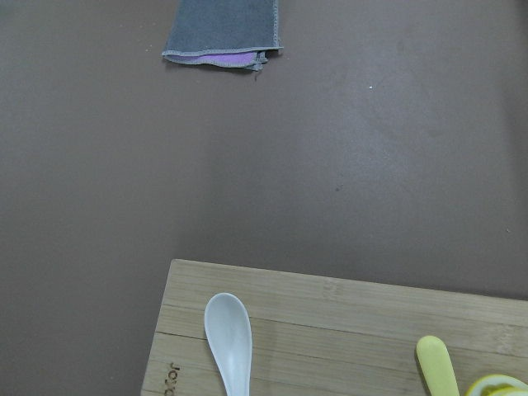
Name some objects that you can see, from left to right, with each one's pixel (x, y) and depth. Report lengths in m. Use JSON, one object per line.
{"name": "gray cloth", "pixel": [222, 33], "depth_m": 0.447}
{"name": "white spoon", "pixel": [227, 323], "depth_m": 0.304}
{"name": "wooden cutting board", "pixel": [313, 335], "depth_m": 0.307}
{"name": "yellow handled utensil", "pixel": [435, 362], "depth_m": 0.282}

